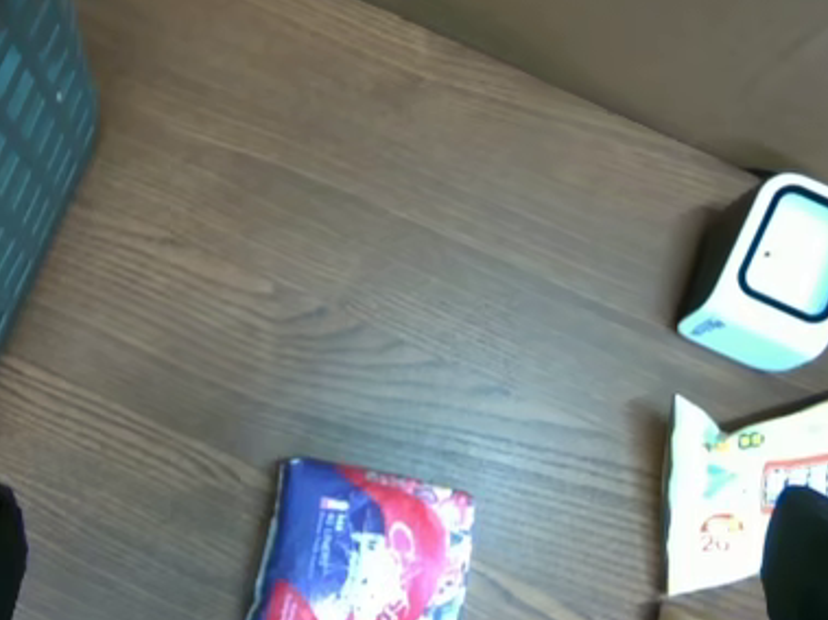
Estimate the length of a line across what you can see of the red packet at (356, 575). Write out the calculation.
Physical size ~ 12.6 cm
Endpoints: (260, 559), (465, 594)
Size in the image = sqrt((465 - 260)**2 + (594 - 559)**2) = 208 px
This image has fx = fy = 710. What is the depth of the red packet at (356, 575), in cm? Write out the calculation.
Depth = focal length * physical size / size in the image = 710 * 12.6 / 208 = 43.0 cm
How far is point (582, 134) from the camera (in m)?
0.589
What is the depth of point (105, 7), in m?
0.570
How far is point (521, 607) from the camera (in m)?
0.481
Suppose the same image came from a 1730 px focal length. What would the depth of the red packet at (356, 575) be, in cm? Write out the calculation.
Depth = focal length * physical size / size in the image = 1730 * 12.6 / 208 = 104.8 cm
